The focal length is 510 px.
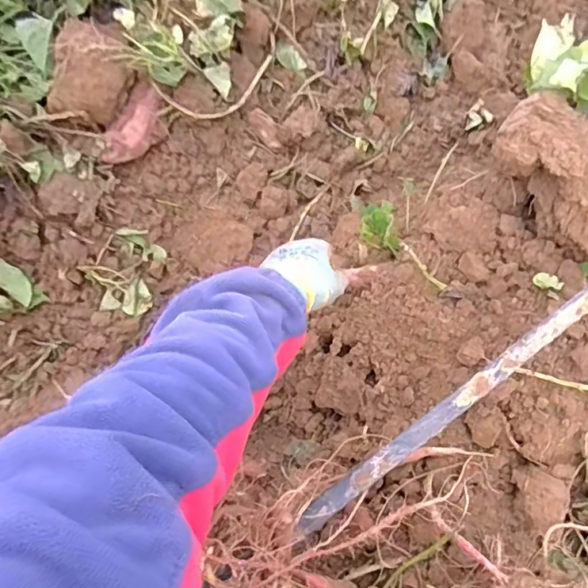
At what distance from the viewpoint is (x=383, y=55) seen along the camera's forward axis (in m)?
1.090

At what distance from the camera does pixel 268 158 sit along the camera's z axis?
1.083 meters

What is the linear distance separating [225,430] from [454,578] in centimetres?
34.9

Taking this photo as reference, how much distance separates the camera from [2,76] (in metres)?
0.994

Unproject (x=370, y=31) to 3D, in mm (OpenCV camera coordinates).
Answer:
(162, -492, 1069)

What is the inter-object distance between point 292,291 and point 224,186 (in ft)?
2.127

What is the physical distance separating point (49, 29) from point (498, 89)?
0.818 m

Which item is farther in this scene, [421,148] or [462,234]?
[421,148]

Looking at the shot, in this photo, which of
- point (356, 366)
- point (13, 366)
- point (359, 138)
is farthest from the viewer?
point (359, 138)

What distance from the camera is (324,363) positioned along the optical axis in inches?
26.36

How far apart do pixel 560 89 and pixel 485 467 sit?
474 millimetres

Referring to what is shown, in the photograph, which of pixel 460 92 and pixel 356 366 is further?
pixel 460 92

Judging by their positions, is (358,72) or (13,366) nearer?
(13,366)

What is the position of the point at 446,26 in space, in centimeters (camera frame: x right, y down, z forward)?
(33.0, -54.5, 112.5)

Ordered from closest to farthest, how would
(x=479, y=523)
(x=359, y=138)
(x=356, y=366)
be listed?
(x=479, y=523) → (x=356, y=366) → (x=359, y=138)

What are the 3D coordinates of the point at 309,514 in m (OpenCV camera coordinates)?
(0.015, 0.211, 0.464)

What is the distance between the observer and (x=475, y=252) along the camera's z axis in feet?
2.183

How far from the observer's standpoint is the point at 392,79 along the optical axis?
1102mm

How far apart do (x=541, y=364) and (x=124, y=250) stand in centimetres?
75.6

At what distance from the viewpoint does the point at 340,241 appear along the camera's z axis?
3.166 feet

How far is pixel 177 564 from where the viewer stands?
9.50 inches

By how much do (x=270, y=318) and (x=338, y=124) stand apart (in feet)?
2.463

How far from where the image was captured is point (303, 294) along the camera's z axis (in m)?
0.493
